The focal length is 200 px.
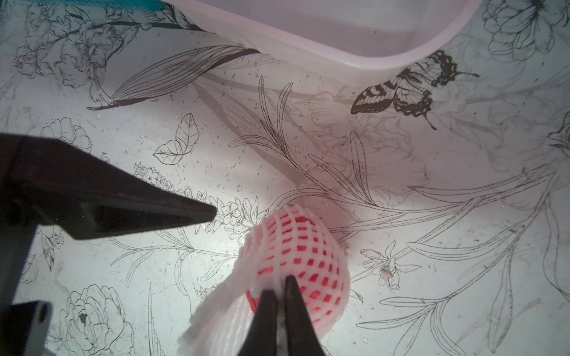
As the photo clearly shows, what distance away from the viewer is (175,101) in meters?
0.22

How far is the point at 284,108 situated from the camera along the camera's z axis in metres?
0.19

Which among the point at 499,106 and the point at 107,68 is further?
the point at 107,68

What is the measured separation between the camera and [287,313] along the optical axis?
0.07 metres

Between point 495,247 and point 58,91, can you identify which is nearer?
point 495,247

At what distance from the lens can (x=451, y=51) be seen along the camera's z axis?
15.6 centimetres

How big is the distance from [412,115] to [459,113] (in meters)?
0.03

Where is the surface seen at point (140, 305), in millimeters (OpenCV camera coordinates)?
(-169, 148, 243)

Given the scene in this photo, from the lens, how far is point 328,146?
0.18 m

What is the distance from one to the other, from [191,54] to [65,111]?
0.20m

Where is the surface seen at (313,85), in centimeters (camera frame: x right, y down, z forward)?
(3.1, -7.6, 18.4)

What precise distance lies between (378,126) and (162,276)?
27.4 cm

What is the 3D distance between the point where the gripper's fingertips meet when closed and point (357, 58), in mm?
121

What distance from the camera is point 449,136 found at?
0.16 meters

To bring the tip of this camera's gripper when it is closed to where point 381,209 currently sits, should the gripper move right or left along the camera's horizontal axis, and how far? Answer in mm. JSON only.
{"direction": "right", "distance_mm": 87}

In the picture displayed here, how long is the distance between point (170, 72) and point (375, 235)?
0.851ft

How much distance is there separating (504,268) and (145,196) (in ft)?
0.81

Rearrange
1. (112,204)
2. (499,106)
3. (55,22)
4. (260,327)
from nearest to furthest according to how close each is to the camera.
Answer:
(260,327) → (112,204) → (499,106) → (55,22)

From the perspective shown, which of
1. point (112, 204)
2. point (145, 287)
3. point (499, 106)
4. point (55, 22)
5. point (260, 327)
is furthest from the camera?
point (55, 22)

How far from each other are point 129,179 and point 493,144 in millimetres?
241

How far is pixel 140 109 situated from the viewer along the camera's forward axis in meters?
0.23

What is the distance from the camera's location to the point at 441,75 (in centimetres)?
15.8

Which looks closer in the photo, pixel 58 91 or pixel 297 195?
pixel 297 195

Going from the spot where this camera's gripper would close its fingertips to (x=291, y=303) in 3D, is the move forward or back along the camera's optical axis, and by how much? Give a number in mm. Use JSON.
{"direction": "back", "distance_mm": 20}

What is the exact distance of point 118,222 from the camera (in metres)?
0.12

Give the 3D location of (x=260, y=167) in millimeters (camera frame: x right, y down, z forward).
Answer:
(-19, -6, 199)

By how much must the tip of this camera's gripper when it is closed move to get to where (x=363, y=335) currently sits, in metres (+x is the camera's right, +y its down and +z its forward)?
(0.074, 0.084, 0.084)
